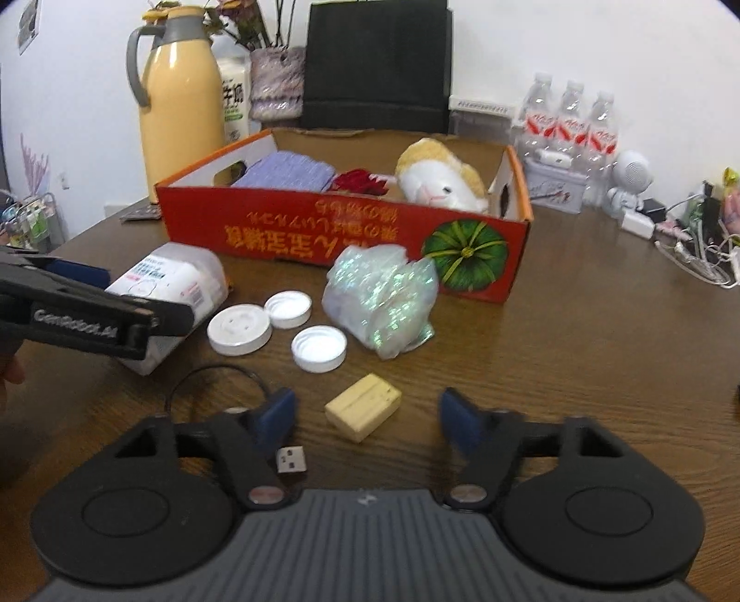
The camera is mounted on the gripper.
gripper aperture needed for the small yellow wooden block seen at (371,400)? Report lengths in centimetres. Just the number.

2.3

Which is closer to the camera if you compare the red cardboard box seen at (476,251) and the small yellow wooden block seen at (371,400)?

small yellow wooden block

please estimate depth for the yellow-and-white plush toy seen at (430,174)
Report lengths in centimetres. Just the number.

27.1

